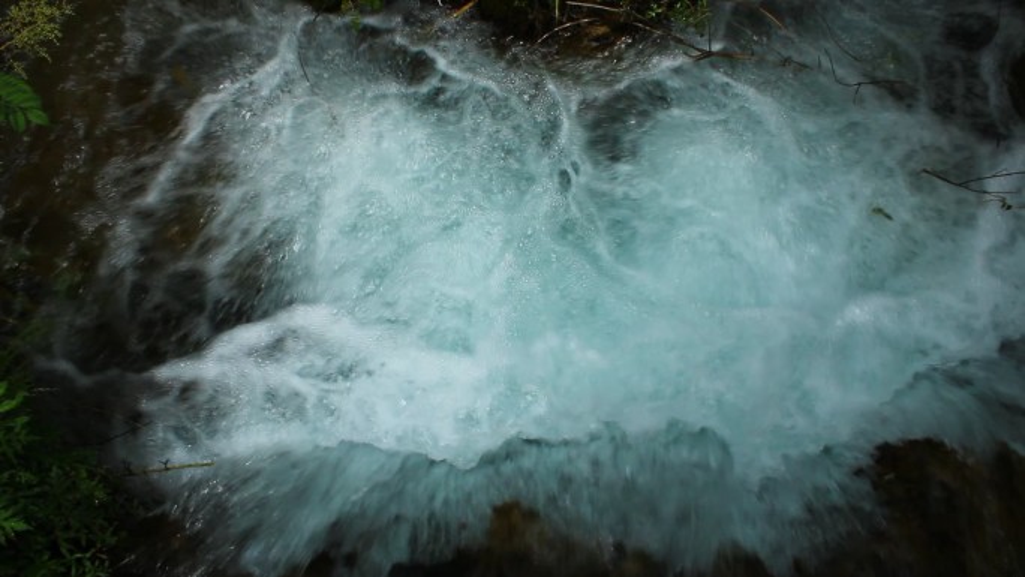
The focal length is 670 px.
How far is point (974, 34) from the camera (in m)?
3.721
